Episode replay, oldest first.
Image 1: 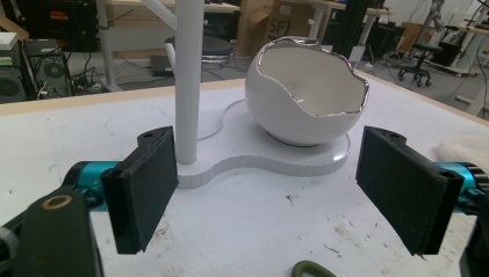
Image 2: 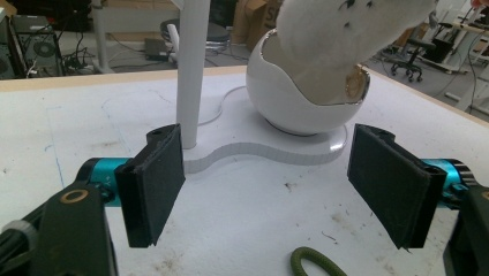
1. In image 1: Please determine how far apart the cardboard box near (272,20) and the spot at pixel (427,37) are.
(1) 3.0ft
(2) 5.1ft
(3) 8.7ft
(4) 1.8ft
3
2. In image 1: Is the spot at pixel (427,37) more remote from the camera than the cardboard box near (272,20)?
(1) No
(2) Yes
2
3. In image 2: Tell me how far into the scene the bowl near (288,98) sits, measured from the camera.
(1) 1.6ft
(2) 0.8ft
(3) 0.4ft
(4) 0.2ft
2
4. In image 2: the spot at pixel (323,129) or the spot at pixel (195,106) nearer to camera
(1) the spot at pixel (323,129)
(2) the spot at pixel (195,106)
2
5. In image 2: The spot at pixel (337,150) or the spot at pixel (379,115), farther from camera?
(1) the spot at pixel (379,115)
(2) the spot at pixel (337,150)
1
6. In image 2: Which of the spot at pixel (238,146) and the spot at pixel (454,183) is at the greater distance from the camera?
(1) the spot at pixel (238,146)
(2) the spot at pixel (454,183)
1
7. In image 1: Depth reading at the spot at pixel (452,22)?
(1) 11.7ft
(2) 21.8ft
1
